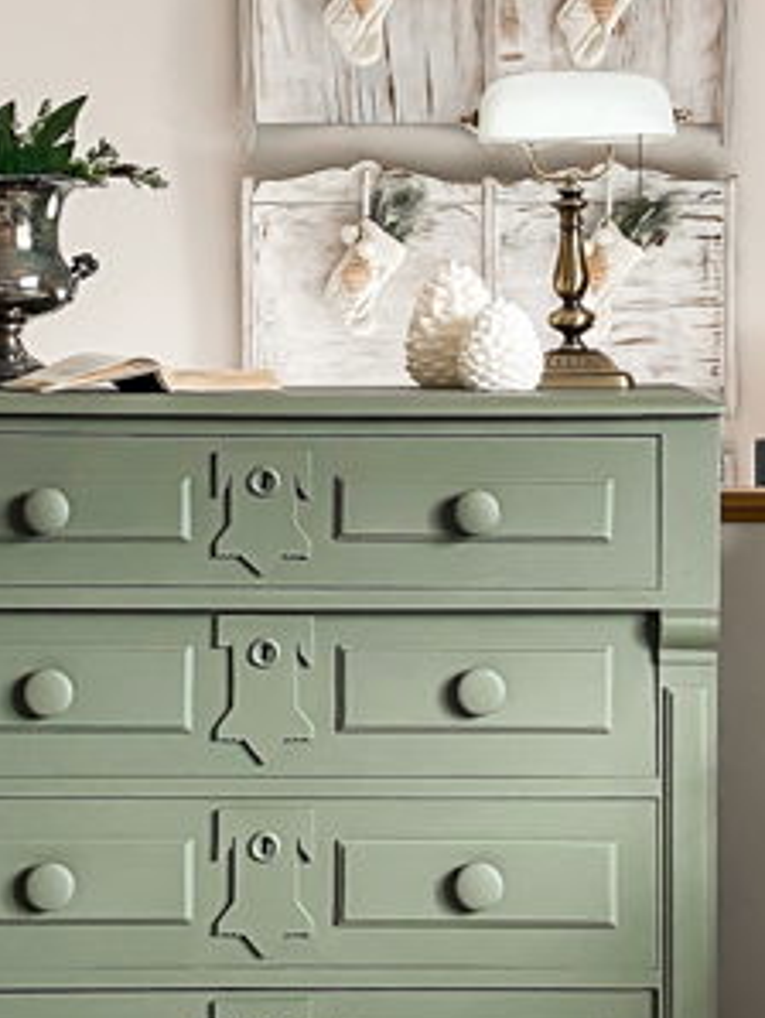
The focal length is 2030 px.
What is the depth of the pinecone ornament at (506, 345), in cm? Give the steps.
Edges: (501, 297), (500, 393)
Real size ≈ 10.9 cm
Apparent size = √((501 − 500)² + (393 − 297)²) = 96 px
Distance from the camera = focal length × real size ÷ apparent size = 2030 × 10.9 ÷ 96 = 230.5 cm
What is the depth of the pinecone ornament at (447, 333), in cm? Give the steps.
Edges: (465, 266), (424, 389)
Real size ≈ 15.1 cm
Apparent size = √((465 − 424)² + (389 − 266)²) = 130 px
Distance from the camera = focal length × real size ÷ apparent size = 2030 × 15.1 ÷ 130 = 235.8 cm
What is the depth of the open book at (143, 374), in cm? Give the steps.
Edges: (8, 381), (277, 380)
Real size ≈ 30.7 cm
Apparent size = √((277 − 8)² + (381 − 380)²) = 269 px
Distance from the camera = focal length × real size ÷ apparent size = 2030 × 30.7 ÷ 269 = 231.7 cm
